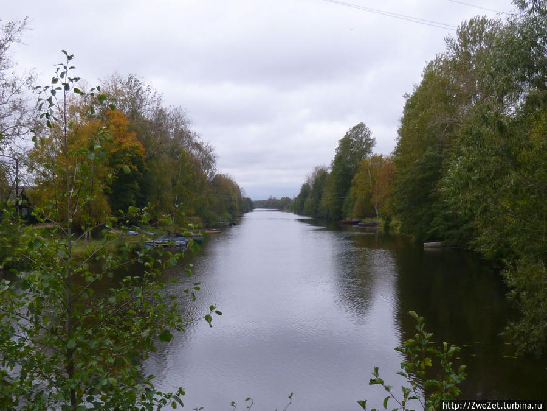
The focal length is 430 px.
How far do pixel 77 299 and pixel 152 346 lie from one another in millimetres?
793

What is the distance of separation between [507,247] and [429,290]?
128 inches

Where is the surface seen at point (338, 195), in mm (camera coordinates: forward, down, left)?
(72688, -1763, -11046)

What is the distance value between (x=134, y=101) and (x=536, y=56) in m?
28.3

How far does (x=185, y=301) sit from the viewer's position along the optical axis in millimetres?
14828

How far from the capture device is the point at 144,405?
2889mm

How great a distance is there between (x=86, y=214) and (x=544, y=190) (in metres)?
9.01

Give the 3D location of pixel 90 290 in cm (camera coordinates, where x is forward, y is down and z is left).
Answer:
(320, 64, 137)

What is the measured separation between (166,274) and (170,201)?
19.1m

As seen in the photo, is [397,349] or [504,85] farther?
[504,85]

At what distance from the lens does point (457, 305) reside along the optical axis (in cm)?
1449

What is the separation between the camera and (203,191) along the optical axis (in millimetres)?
48906

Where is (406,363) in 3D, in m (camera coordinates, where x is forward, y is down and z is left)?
(2.81, 1.04, -0.88)

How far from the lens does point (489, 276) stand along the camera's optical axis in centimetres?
2006

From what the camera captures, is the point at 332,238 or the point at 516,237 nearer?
the point at 516,237

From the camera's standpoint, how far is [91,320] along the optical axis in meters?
10.8

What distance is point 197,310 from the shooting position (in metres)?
13.9

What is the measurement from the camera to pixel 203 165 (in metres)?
50.6

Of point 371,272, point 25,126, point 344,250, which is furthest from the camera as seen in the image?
point 344,250

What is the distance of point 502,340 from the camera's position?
35.3ft

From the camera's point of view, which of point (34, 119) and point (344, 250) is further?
point (344, 250)

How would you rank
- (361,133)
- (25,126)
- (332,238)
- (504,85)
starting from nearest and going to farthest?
(504,85)
(25,126)
(332,238)
(361,133)

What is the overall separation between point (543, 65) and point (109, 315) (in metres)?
10.3
